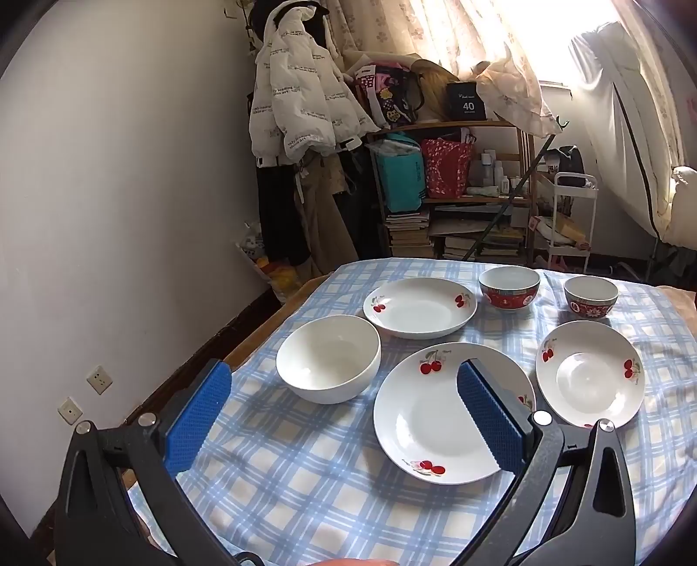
what is distance of pixel (267, 177) to the camera
I need it in cm.
Answer: 101.5
From the camera, how far is pixel (375, 191)? I need it in cm.
Answer: 116.8
Going by depth from the camera, is pixel (306, 416) the nearer one relative to pixel (376, 486)? Return a boolean.
Answer: false
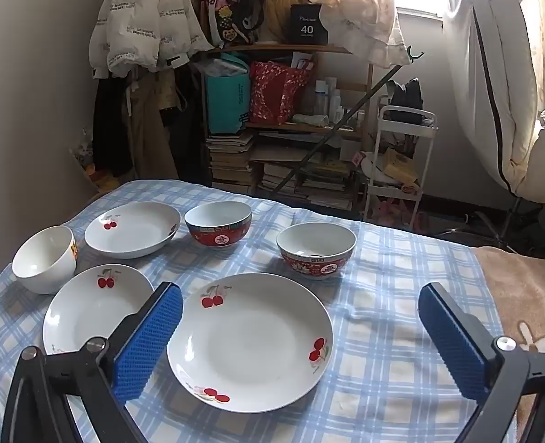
what is distance of pixel (372, 214) to the camera
I need it in cm.
Answer: 111.4
From the camera, how far is pixel (530, 238)? I need it in cm.
Answer: 88.8
Going by depth from the camera, is pixel (311, 280) the nearer one relative to pixel (469, 203)? Return a boolean.
Answer: true
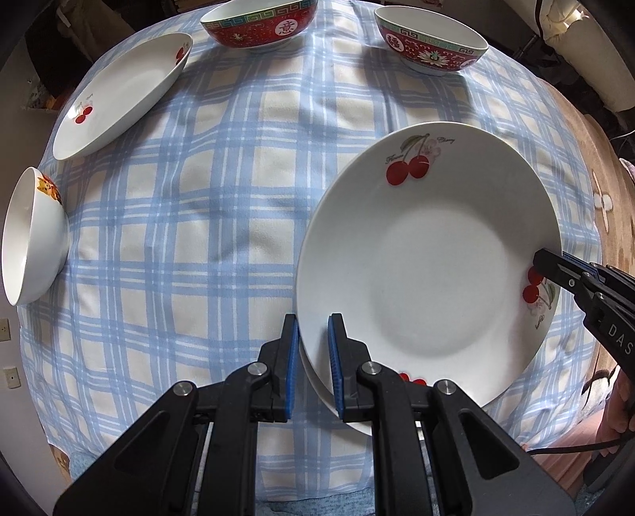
what is distance of pixel (366, 380) to the camera
I need it in cm.
Answer: 7.1
From the camera, how far is pixel (175, 93)? I need it in cm.
Answer: 16.0
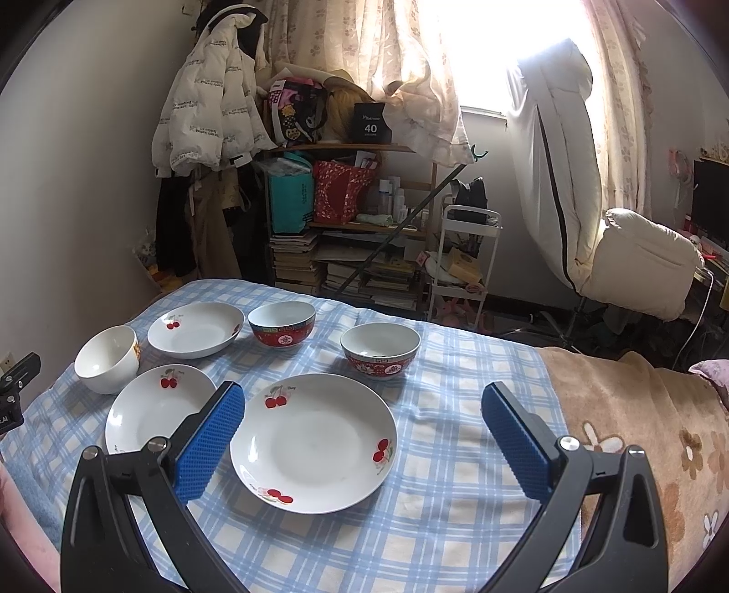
what is distance of pixel (366, 197) to the camera
I need it in cm.
Answer: 111.6
From the camera, how far is pixel (132, 304)? I need it in cm.
Answer: 103.2
